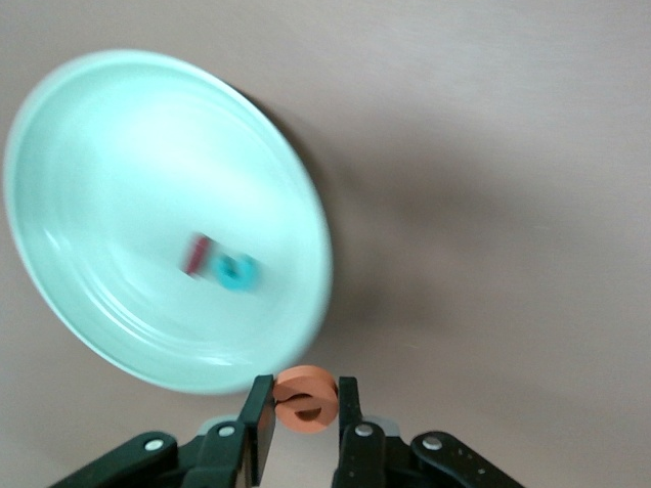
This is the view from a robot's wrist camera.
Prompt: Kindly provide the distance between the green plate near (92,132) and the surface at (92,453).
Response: Estimated: 0.280 m.

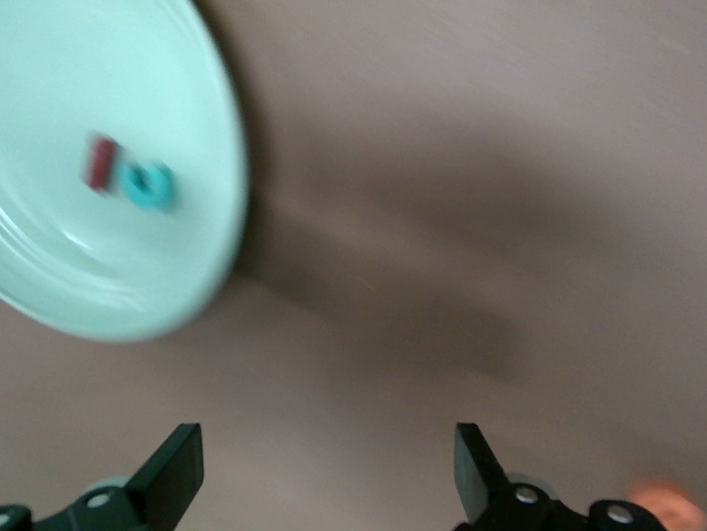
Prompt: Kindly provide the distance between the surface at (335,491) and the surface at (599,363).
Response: Estimated: 0.172 m.

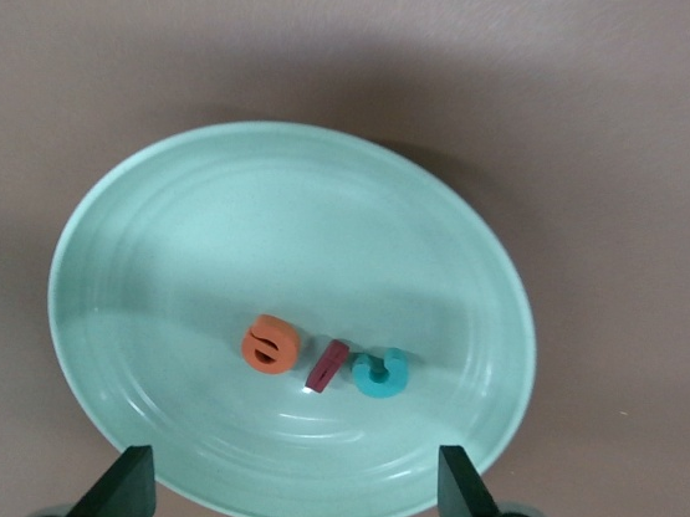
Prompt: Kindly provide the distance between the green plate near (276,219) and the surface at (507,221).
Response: Estimated: 0.089 m.

